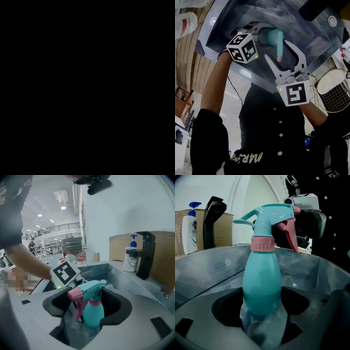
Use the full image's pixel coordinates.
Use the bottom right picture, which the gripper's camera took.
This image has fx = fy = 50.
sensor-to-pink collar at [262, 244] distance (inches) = 2.3
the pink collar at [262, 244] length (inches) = 1.2
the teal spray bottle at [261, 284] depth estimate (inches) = 2.3
